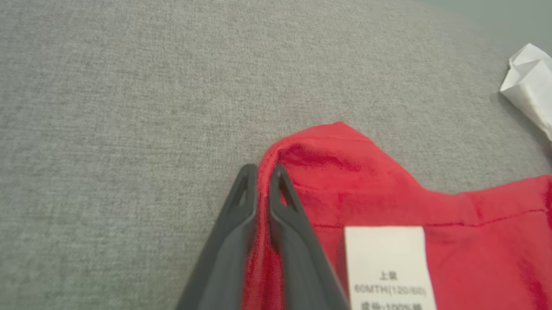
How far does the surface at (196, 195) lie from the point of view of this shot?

Approx. 99mm

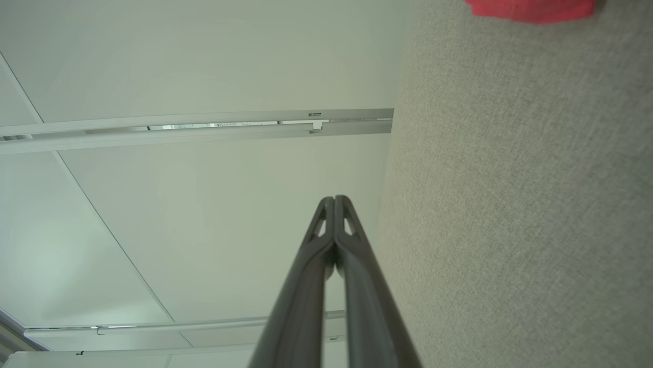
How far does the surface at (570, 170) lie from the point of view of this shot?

Approx. 123mm

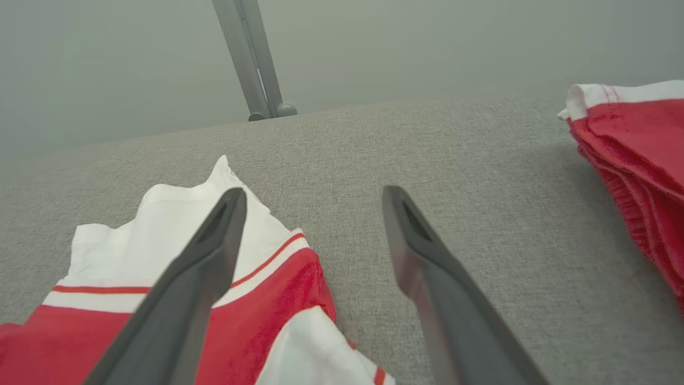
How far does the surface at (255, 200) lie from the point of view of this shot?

Approx. 237mm

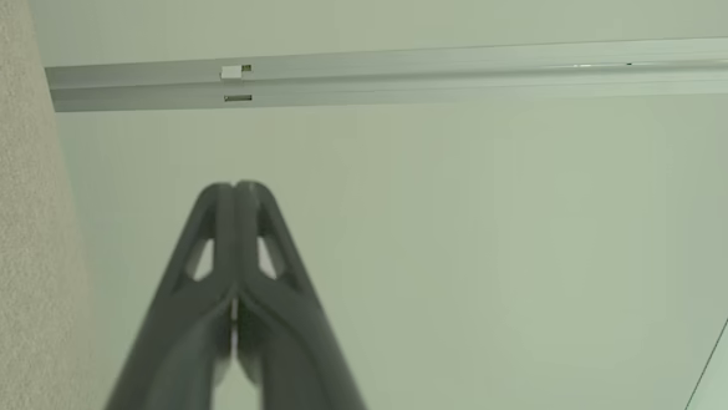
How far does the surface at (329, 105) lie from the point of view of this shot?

Approx. 724mm

